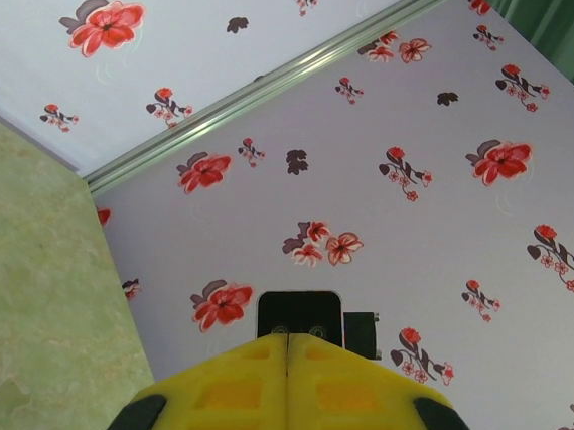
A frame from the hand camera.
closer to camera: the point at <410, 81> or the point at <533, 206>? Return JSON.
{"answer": "point at <533, 206>"}

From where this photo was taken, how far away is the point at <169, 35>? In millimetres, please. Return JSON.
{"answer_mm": 650}

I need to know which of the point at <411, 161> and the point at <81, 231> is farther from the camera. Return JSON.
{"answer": "point at <411, 161>"}

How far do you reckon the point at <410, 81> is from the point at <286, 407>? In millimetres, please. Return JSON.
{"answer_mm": 858}

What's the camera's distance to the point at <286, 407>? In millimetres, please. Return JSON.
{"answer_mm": 62}

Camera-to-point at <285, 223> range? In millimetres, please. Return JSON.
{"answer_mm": 759}

